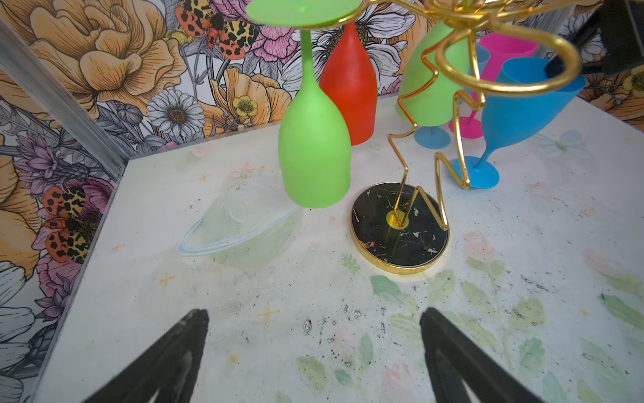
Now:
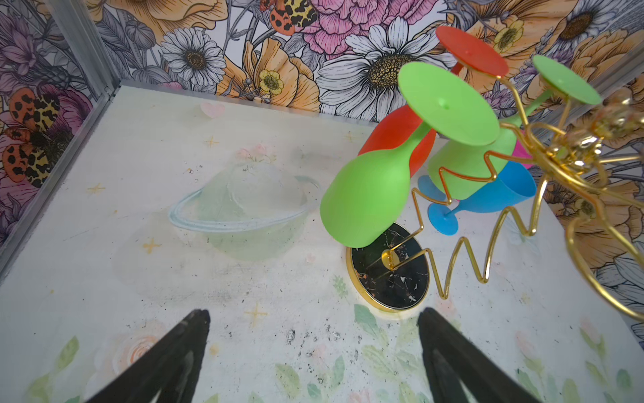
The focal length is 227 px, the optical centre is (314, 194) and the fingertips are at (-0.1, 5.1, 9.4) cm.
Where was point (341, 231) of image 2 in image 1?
[303, 194]
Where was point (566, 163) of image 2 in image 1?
[478, 8]
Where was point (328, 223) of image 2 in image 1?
[292, 194]
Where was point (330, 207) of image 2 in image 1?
[287, 177]
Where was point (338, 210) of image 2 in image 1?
[292, 175]
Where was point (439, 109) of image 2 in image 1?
[300, 14]
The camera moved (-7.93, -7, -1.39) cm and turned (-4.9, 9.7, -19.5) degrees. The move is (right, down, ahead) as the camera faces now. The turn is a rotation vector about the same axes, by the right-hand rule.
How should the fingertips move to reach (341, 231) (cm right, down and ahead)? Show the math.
Same point in image 1: (303, 194)
Lens distortion: small
With the camera's turn undone = (303, 194) rotated by (4.9, -9.7, 19.5) degrees = (268, 164)
Shift in x = 268 − 341 = -73 px
Pixels from centre = 268 − 314 = -46 px
Depth = (focal length × move right − pixels from centre × move ahead) ÷ shift = (227 × (-7.93) − (-46) × (-1.39)) ÷ (-73) = (-1800.11 − 63.94) ÷ (-73) = -1864.05 ÷ (-73) = 25.5 cm
Right of the camera ≈ 3.1 cm
Down from the camera ≈ 3.9 cm
From the fingertips = (right, down, depth) − fingertips = (3.1, 3.9, 25.5) − (-0.1, 5.1, 9.4) = (3.2, -1.2, 16.1) cm
Between the fingers? no
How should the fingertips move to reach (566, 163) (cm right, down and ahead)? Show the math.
Same point in image 1: (478, 8)
Lens distortion: small, but non-square pixels can throw off triangulation
Estimated depth ≈ 17.7 cm
Right of the camera ≈ 19.7 cm
Down from the camera ≈ -2.2 cm
From the fingertips = (right, down, depth) − fingertips = (19.7, -2.2, 17.7) − (-0.1, 5.1, 9.4) = (19.8, -7.3, 8.3) cm
Between the fingers? no
